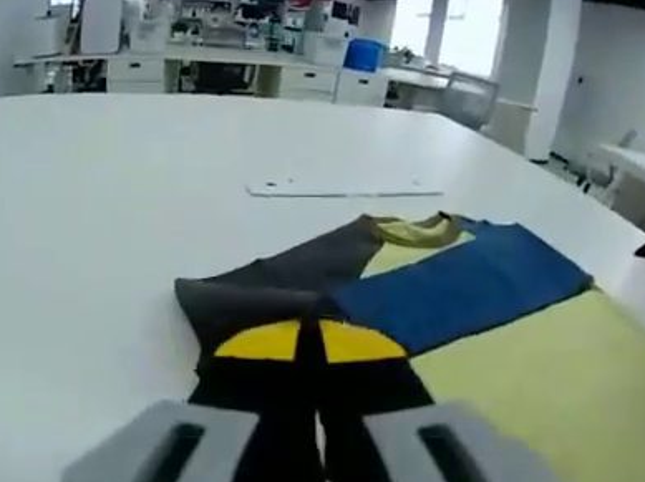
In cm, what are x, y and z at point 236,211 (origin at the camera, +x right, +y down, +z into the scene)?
(-9.8, -3.3, 39.0)

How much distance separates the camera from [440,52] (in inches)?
204.89

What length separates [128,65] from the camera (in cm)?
177.8

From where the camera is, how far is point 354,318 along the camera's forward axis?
265mm

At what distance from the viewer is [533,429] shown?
18.6cm

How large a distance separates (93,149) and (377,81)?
2.235 meters

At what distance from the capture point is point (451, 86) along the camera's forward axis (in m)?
2.496

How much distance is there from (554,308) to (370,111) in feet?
2.698

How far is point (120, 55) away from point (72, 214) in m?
2.077

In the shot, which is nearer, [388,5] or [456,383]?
[456,383]

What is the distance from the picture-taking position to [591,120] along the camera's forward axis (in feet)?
11.064

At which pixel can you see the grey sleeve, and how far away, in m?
[257, 300], 0.256 m

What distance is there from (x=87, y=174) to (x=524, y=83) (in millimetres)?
4300

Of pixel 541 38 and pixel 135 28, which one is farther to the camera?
pixel 541 38

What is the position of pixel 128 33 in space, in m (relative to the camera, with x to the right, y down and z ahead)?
(-1.315, -1.341, 1.787)

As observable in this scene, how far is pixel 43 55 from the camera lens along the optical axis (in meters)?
1.542

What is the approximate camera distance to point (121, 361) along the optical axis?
0.639 ft

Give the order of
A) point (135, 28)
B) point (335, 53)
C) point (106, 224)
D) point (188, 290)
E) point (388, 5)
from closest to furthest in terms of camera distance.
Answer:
point (188, 290), point (106, 224), point (135, 28), point (335, 53), point (388, 5)
